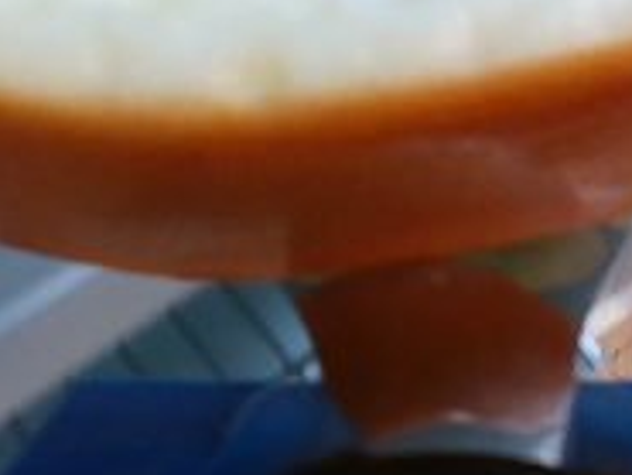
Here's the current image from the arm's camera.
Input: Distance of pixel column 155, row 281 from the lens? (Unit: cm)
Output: Approximately 20.1 cm.
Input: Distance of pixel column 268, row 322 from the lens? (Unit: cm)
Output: Approximately 30.1 cm.
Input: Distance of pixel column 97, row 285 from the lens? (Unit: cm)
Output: Approximately 19.6 cm.
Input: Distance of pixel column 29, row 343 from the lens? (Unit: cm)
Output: Approximately 19.5 cm.
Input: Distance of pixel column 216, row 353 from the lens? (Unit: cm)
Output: Approximately 29.9 cm.
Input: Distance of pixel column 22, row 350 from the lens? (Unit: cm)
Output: Approximately 19.5 cm.
